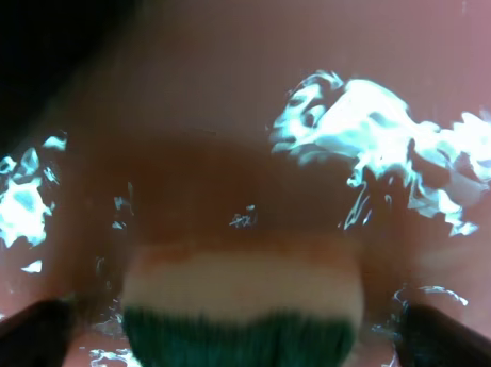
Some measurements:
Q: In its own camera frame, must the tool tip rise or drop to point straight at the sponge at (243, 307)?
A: Up.
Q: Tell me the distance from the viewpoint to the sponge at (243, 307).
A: Approximately 6.8 cm.
